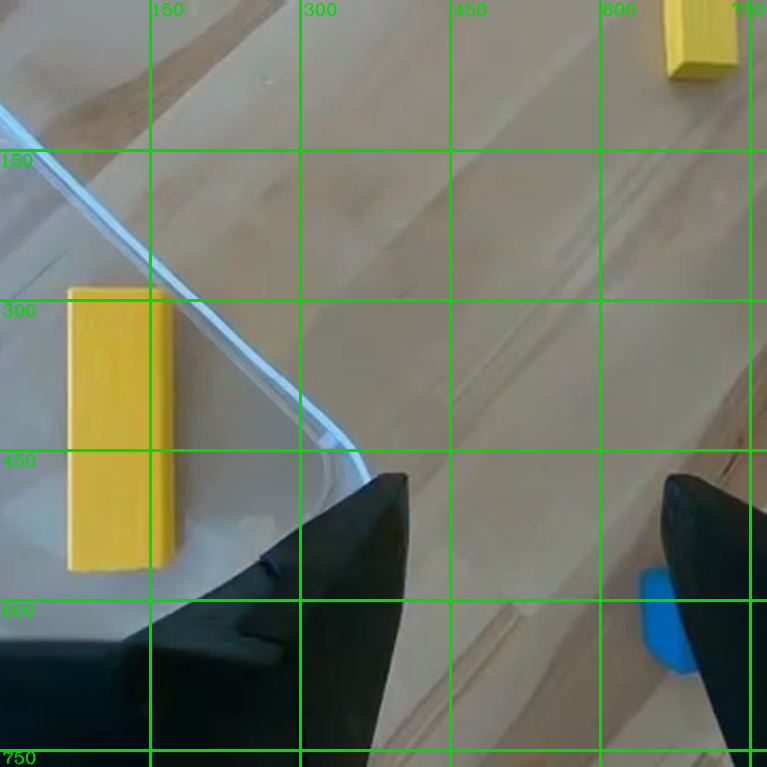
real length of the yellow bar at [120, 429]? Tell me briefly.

Estimated 0.090 m.

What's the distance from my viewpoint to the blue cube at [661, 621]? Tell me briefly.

I'd say 0.260 m.

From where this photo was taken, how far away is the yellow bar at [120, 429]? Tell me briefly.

Maybe 0.219 m.

